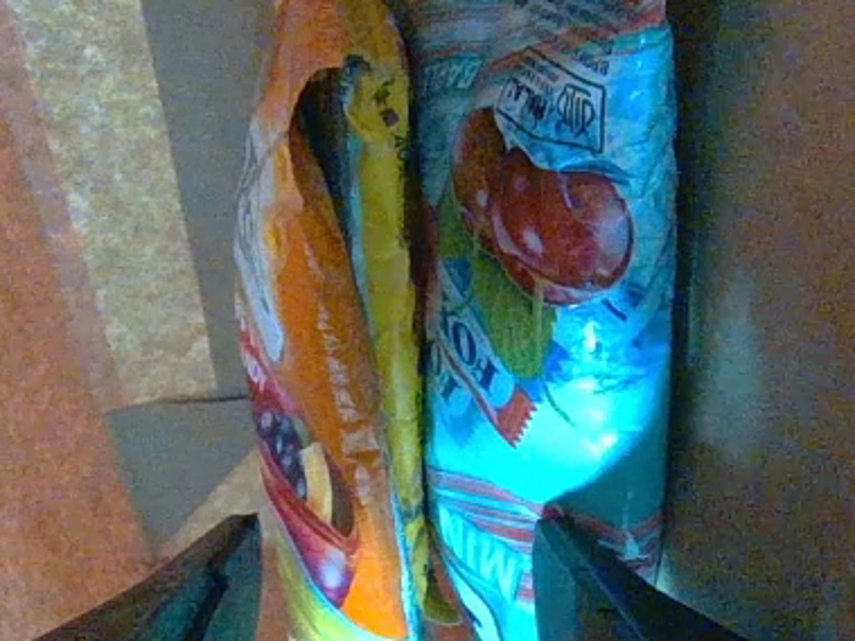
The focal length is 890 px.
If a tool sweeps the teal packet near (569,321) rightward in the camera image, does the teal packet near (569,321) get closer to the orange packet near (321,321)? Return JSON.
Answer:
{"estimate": "no"}
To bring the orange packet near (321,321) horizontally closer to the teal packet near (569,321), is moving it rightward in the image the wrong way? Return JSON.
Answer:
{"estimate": "no"}
